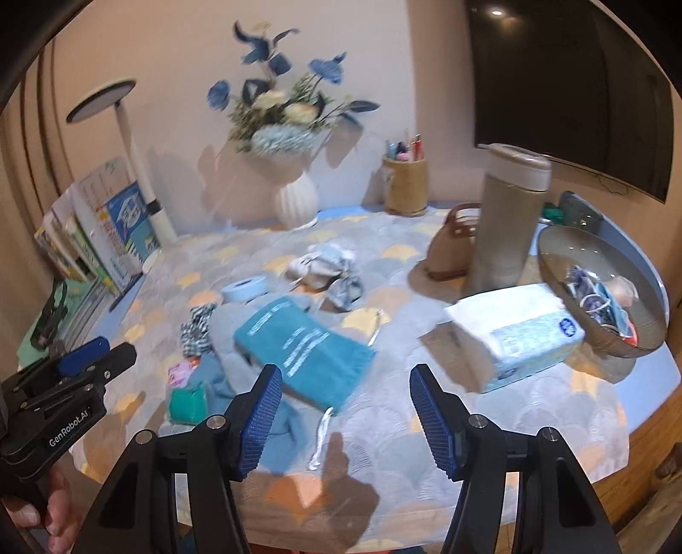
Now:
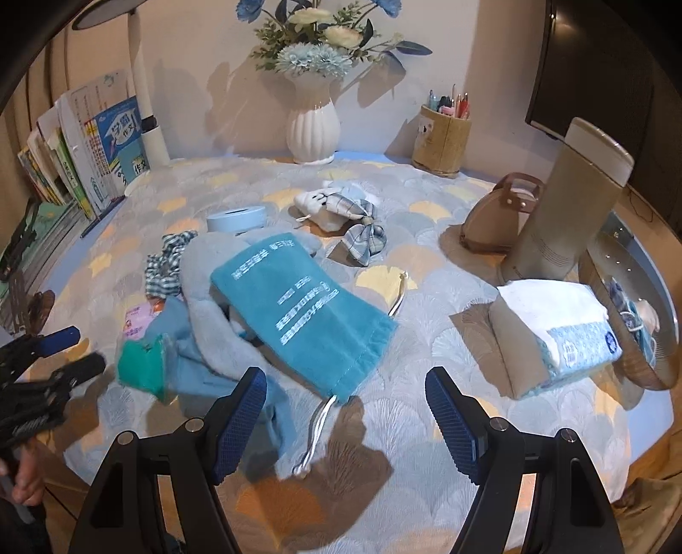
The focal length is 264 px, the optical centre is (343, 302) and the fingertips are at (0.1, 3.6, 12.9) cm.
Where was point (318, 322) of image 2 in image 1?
[313, 358]
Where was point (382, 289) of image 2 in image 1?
[362, 326]
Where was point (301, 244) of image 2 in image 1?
[296, 303]
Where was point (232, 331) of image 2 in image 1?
[254, 372]
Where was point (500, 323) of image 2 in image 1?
[458, 335]
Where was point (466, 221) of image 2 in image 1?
[427, 256]
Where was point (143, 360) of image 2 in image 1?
[190, 401]
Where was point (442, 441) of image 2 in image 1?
[421, 434]
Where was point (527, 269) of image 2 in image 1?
[481, 285]
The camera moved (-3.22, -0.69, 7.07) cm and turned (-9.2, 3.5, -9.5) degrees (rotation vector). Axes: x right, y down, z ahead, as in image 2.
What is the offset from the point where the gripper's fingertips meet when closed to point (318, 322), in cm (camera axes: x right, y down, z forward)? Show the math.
In image 1: (313, 358)
Lens distortion: small
With the camera's turn undone = (313, 358) rotated by (9.2, -3.5, 9.5) degrees = (292, 308)
Parallax in x = 292 - 318 = -26 px
Pixels from centre = 292 - 343 = -51 px
Depth = (focal length · move right - pixels from centre · move ahead) / parallax = (264 · (-3.22) - (-51) · 7.07) / (-26) = (-850.08 - (-360.57)) / (-26) = -489.51 / (-26) = 18.8 cm
Right of the camera = (x - centre x) · depth / focal length = (318 - 343) · 18.8 / 264 = -1.8 cm
Down from the camera = (y - centre y) · depth / focal length = (322 - 302) · 18.8 / 264 = 1.4 cm
Offset = (right, down, depth) - fingertips = (-1.8, 1.4, 18.8) - (0.1, 3.6, 12.9) = (-1.9, -2.2, 5.9) cm
Between the fingers? no
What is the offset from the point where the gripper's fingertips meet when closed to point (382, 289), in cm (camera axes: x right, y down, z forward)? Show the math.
In image 1: (362, 326)
Lens distortion: small
With the camera's turn undone = (362, 326) rotated by (9.2, -3.5, 9.5) degrees = (345, 285)
Parallax in x = 345 - 382 = -37 px
Pixels from centre = 345 - 343 = 2 px
Depth = (focal length · move right - pixels from centre · move ahead) / parallax = (264 · (-3.22) - 2 · 7.07) / (-37) = (-850.08 - 14.14) / (-37) = -864.22 / (-37) = 23.4 cm
Right of the camera = (x - centre x) · depth / focal length = (382 - 343) · 23.4 / 264 = 3.5 cm
Down from the camera = (y - centre y) · depth / focal length = (289 - 302) · 23.4 / 264 = -1.2 cm
Offset = (right, down, depth) - fingertips = (3.5, -1.2, 23.4) - (0.1, 3.6, 12.9) = (3.4, -4.8, 10.5) cm
Between the fingers? no
